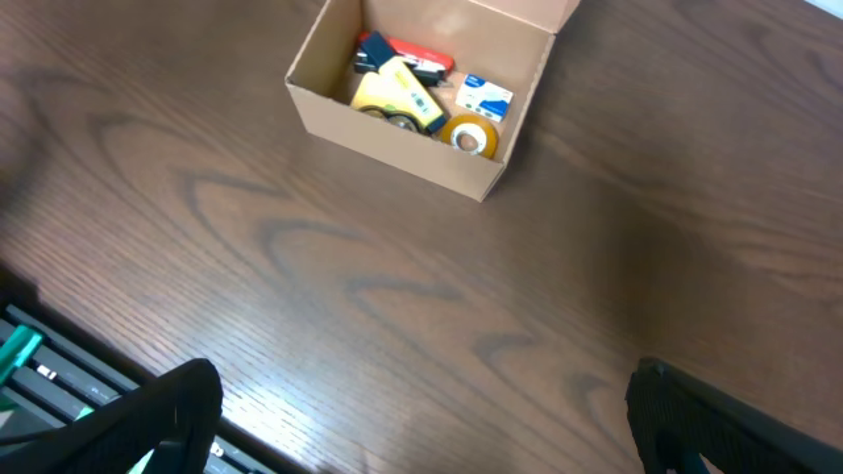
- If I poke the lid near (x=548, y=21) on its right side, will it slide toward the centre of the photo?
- Yes.
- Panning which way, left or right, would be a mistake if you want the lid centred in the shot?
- Left.
